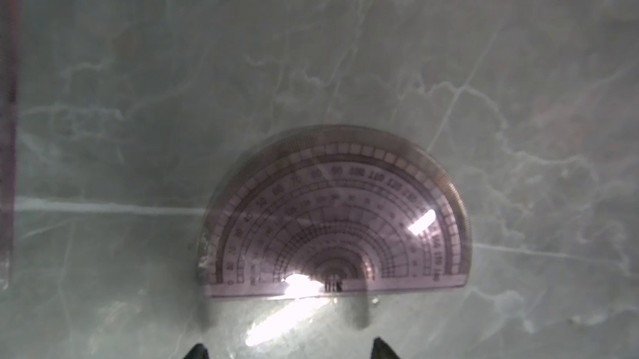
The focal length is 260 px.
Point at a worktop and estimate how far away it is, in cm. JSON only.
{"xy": [504, 102], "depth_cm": 7.9}
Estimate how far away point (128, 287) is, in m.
0.098
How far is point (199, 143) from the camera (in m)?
0.082
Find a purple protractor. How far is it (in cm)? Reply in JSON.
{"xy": [335, 224], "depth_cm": 9.1}
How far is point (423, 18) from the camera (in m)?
0.072
